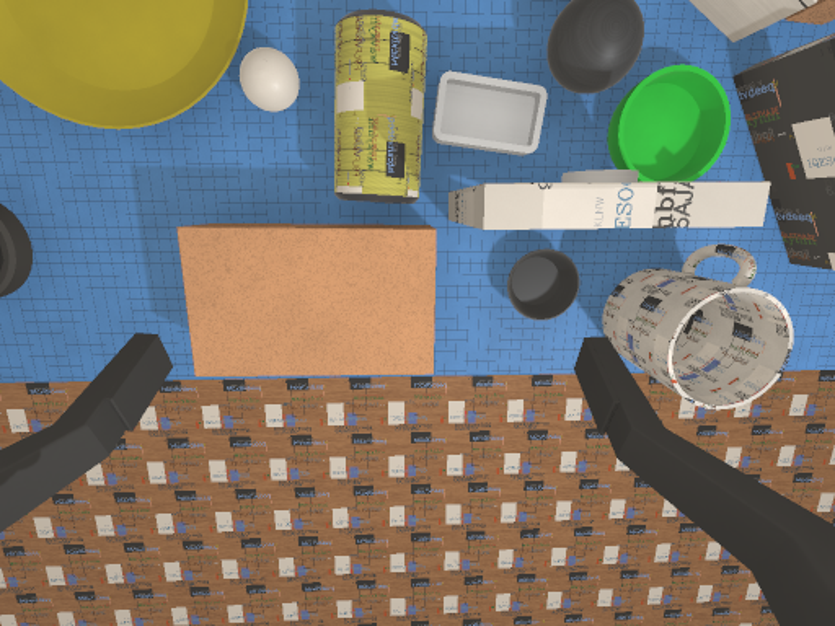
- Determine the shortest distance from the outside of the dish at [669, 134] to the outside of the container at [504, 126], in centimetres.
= 5.9
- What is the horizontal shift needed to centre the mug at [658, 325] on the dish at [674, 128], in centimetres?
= 16.3
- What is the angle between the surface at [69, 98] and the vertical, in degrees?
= 63
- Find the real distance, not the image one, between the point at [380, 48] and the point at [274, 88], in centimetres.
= 8.4
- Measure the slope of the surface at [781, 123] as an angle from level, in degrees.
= 90
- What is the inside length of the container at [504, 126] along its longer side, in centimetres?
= 7.5
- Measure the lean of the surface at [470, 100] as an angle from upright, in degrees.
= 90
